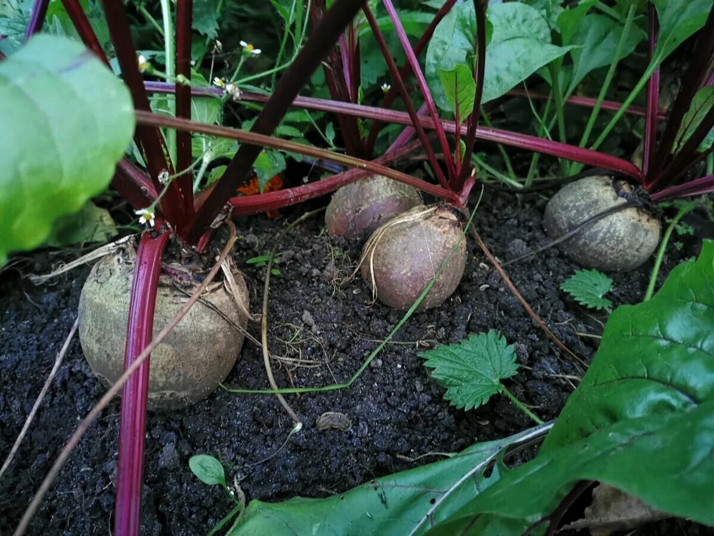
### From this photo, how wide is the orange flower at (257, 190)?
0.036 m

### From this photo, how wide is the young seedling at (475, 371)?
0.048 m

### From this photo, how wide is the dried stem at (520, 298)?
0.003 m

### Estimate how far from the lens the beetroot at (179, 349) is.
0.336 m

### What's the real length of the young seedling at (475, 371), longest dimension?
0.081 m

